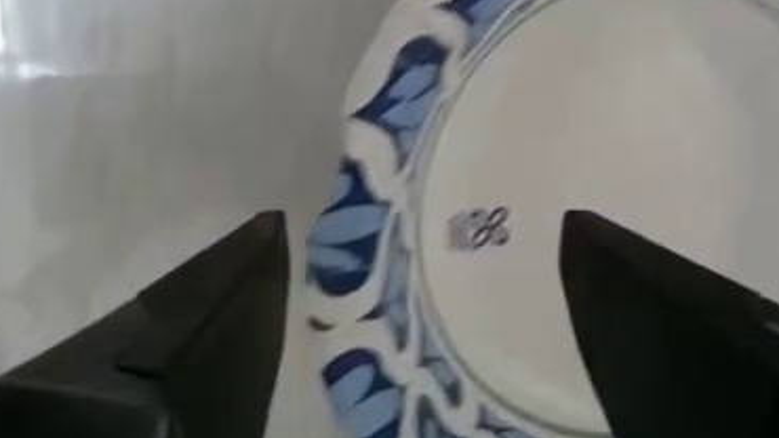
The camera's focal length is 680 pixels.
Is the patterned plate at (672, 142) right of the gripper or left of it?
My answer: right.
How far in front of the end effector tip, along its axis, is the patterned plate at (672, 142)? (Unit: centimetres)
7.1 cm in the pointing direction.
